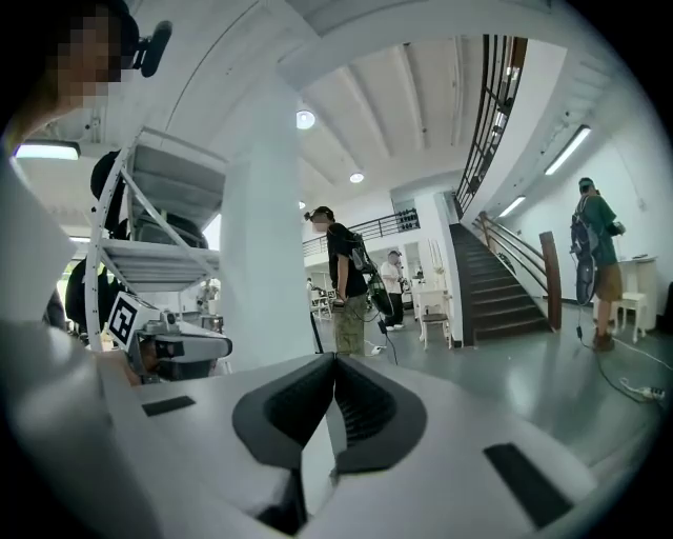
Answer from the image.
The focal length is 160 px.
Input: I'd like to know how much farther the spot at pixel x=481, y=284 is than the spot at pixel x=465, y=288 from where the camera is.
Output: about 0.64 meters
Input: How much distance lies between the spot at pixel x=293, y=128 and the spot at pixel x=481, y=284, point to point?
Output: about 3.52 meters
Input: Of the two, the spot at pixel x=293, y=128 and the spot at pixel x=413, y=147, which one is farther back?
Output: the spot at pixel x=413, y=147
